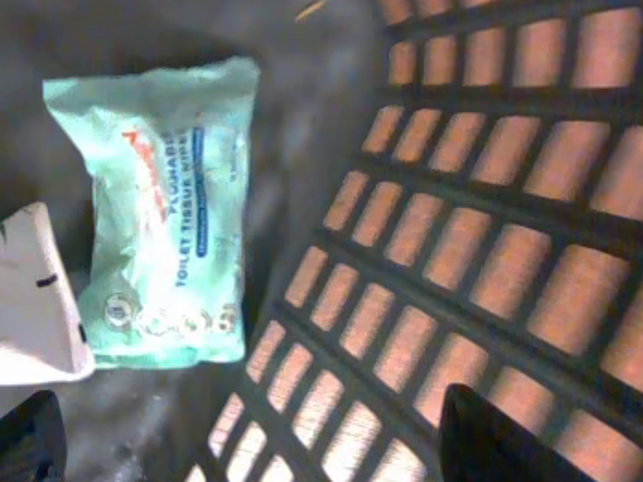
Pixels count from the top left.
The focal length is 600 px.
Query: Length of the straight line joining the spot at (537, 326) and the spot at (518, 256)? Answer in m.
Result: 0.022 meters
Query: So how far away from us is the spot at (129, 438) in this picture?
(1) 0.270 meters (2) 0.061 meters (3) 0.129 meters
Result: 1
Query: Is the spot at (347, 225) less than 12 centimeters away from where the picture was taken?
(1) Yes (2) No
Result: 2
